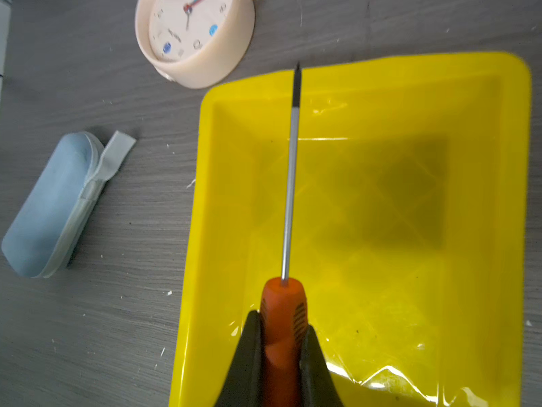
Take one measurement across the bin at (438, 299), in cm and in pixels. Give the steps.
Real size ≈ 17.6 cm
Opposite edges: (190, 229), (524, 229)
Size in the image = 524 − 190 = 334 px
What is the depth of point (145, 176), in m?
0.27
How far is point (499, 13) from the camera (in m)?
0.16
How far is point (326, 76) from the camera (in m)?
0.13
